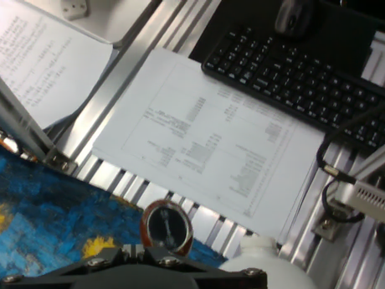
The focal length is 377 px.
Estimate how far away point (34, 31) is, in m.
0.68
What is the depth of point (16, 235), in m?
0.54
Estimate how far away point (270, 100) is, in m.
0.57
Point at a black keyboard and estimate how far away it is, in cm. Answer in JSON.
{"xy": [297, 75], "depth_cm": 57.9}
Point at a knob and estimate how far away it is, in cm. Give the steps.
Position in the image: (165, 228)
Edge pixels: (140, 219), (192, 232)
Size in the image = √((192 - 140)² + (232 - 219)²) = 54 px
True size ≈ 3.9 cm
Distance = focal length · true size / size in the image = 377 · 3.9 / 54 = 27.2 cm
